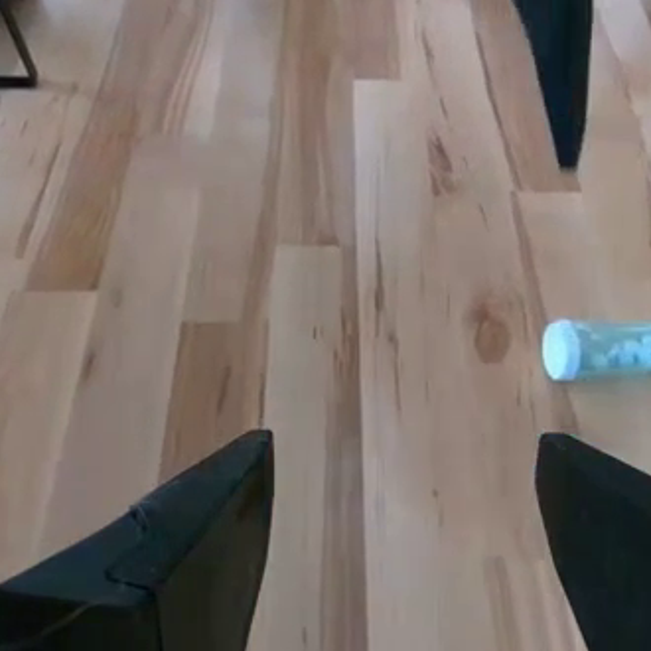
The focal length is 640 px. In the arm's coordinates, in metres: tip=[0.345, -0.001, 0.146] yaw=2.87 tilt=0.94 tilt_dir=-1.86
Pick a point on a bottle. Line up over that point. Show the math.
Bottle: at (594, 348)
Going straight down, the gripper lands at: (379, 636)
Offset right in the image ≈ 0.099 m
Offset up in the image ≈ 0.119 m
Image right, in the arm's axes = (cos(yaw), sin(yaw)) = (cos(2.87), sin(2.87)) = (-0.963, 0.268)
Image up, in the arm's axes = (-sin(yaw), cos(yaw)) = (-0.268, -0.963)
Move = offset right · image right + offset up · image up = 0.099 · (-0.963, 0.268) + 0.119 · (-0.268, -0.963) = (-0.127, -0.088) m
Goal = tip + move = (0.345, -0.001) + (-0.127, -0.088) = (0.218, -0.089) m
Length of the move = √((-0.127)² + (-0.088)²) = 0.155 m
Lined up to begin with (within 0.02 m)? 0.155 ≥ 0.02, so no
